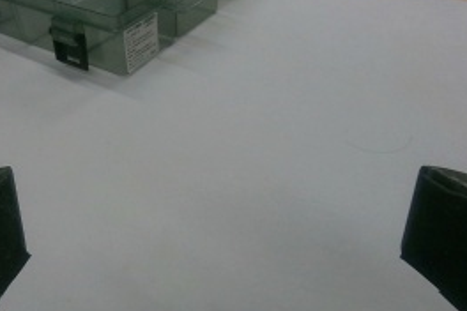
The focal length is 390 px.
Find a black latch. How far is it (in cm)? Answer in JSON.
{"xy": [68, 34], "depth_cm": 24.1}
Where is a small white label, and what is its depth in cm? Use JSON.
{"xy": [142, 34], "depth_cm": 25.0}
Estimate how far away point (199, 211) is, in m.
0.18
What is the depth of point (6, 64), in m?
0.27
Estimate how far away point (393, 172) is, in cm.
19.5
